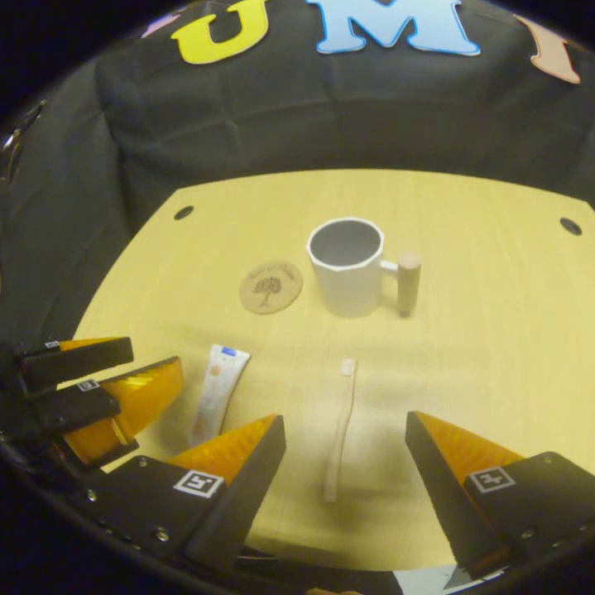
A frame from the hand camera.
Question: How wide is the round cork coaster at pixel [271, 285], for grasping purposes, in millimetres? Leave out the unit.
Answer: 85

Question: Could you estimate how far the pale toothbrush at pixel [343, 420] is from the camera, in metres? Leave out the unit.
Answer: 0.243

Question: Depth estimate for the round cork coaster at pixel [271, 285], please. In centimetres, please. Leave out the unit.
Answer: 33.7

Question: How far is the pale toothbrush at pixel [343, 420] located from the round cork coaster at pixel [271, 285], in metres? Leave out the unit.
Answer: 0.205

